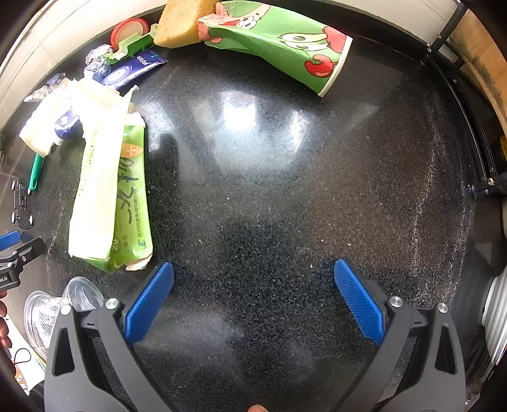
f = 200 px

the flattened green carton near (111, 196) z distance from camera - 6.4 cm
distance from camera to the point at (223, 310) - 9.6 cm
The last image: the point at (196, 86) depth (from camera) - 12.0 cm
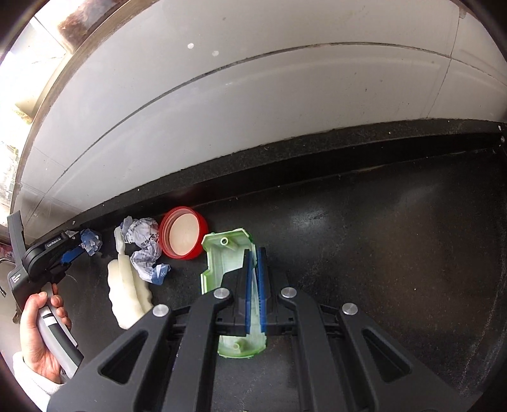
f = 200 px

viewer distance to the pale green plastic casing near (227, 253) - 12.8 cm
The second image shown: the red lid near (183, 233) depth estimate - 17.2 cm
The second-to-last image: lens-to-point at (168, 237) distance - 10.3 cm
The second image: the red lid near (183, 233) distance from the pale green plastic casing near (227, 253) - 6.5 cm
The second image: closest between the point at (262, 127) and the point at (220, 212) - The point at (262, 127)
